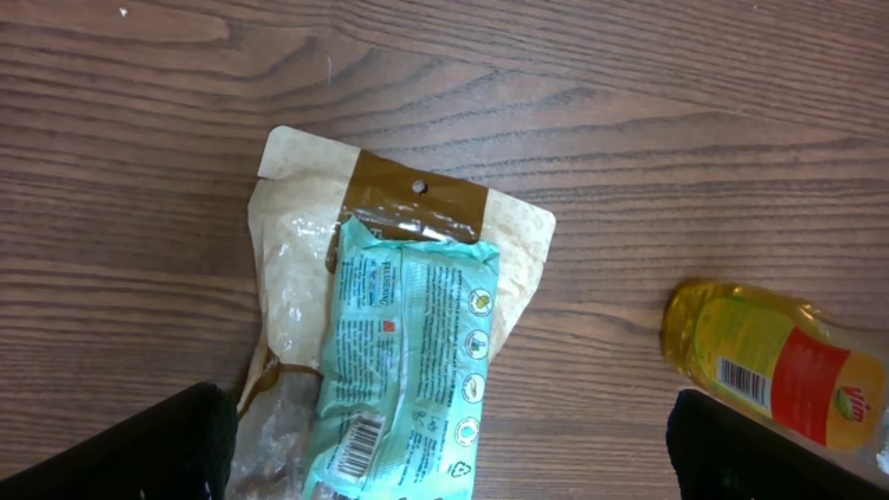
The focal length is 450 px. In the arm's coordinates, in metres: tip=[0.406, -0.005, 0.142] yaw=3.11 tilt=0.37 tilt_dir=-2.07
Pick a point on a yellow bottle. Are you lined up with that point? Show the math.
Yellow bottle: at (754, 345)
Going straight down, the gripper lands at: (400, 298)
Error right in the picture: about 0.169 m
Error up in the picture: about -0.025 m
Picture right, in the arm's axes = (cos(yaw), sin(yaw)) = (cos(3.11), sin(3.11)) = (-1.000, 0.032)
Picture up, in the arm's axes = (-sin(yaw), cos(yaw)) = (-0.032, -1.000)
Move = error right * picture right + error up * picture up = 0.169 * (-1.000, 0.032) + (-0.025) * (-0.032, -1.000) = (-0.168, 0.030) m
Target = tip + move = (0.406, -0.005) + (-0.168, 0.030) = (0.238, 0.025) m
Length of the move = sqrt((-0.168)^2 + 0.030^2) = 0.171 m
Lined up (within 0.02 m)? 0.171 >= 0.02, so no
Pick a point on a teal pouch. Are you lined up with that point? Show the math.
Teal pouch: at (393, 449)
Going straight down, the gripper lands at: (400, 298)
Error right in the picture: about -0.004 m
Error up in the picture: about -0.065 m
Picture right, in the arm's axes = (cos(yaw), sin(yaw)) = (cos(3.11), sin(3.11)) = (-1.000, 0.032)
Picture up, in the arm's axes = (-sin(yaw), cos(yaw)) = (-0.032, -1.000)
Move = error right * picture right + error up * picture up = -0.004 * (-1.000, 0.032) + (-0.065) * (-0.032, -1.000) = (0.006, 0.065) m
Target = tip + move = (0.406, -0.005) + (0.006, 0.065) = (0.412, 0.060) m
Length of the move = sqrt(0.006^2 + 0.065^2) = 0.065 m
Lined up (within 0.02 m)? 0.065 >= 0.02, so no
